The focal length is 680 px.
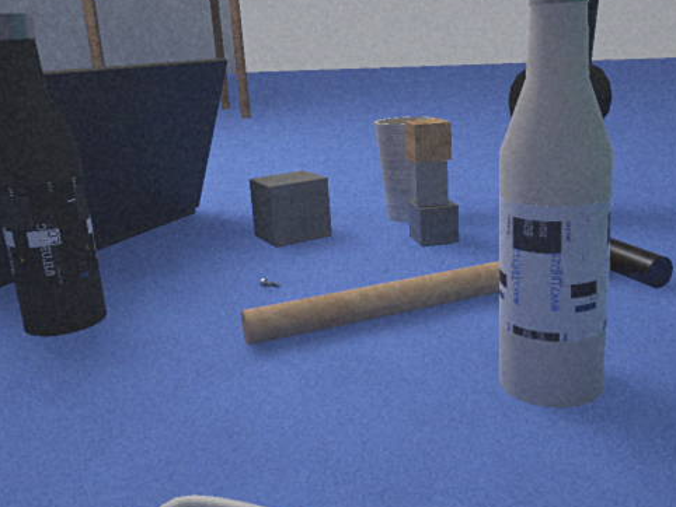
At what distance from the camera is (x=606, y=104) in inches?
27.74

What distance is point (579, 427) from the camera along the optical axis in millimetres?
350

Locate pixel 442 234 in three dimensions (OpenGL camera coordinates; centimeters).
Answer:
(10.5, 1.9, -67.0)

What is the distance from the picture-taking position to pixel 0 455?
372 millimetres

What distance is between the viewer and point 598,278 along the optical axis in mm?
352

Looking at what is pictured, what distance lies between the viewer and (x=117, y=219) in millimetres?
744

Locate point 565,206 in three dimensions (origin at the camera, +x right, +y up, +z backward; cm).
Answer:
(11.6, 2.4, -33.6)

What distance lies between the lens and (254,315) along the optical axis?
1.539 ft

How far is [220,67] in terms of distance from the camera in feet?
2.58

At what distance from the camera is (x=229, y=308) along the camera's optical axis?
21.64 inches

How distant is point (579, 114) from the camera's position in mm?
330

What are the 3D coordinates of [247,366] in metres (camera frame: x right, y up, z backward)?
(-0.059, -0.074, -0.450)
